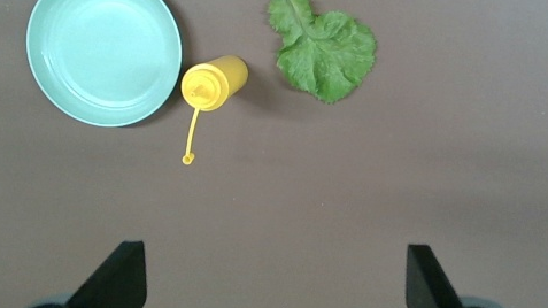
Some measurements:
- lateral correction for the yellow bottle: 8.0 cm to the left
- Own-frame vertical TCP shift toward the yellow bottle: up
